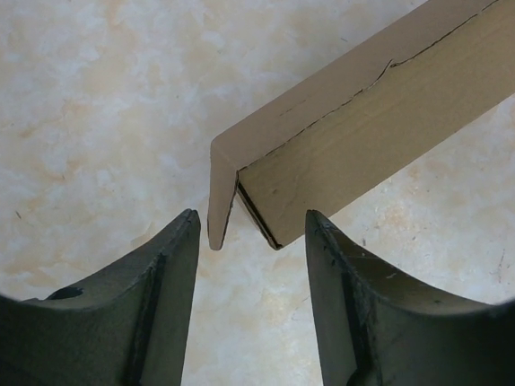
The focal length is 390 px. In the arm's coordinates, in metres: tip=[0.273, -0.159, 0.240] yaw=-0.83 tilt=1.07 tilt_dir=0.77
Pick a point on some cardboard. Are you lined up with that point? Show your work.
Cardboard: pixel (330, 138)
Spot straight below the gripper: (254, 227)
Offset right in the picture ≈ 0.038 m
Offset up in the picture ≈ 0.044 m
Picture right, in the arm's axes = (cos(yaw), sin(yaw)) = (cos(-0.83), sin(-0.83)) = (0.675, -0.738)
Picture up, in the arm's axes = (-sin(yaw), cos(yaw)) = (0.738, 0.675)
Move = offset right · picture right + offset up · picture up = 0.038 · (0.675, -0.738) + 0.044 · (0.738, 0.675) = (0.058, 0.002) m
Goal = tip + move = (0.273, -0.159) + (0.058, 0.002) = (0.331, -0.157) m
Length of the move = √(0.058² + 0.002²) = 0.058 m
Lined up (within 0.02 m)? 0.058 ≥ 0.02, so no
